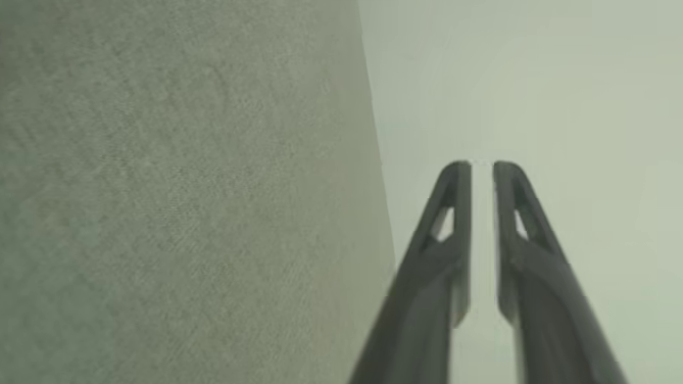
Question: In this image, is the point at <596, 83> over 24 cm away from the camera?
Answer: yes

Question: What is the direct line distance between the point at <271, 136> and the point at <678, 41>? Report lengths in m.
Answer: approximately 0.418 m

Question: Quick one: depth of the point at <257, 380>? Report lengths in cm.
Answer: approximately 27.3 cm

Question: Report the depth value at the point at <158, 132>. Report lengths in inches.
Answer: approximately 7.5 in

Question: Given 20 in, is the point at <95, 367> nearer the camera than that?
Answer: yes

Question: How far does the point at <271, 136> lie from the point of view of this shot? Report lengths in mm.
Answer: approximately 263 mm

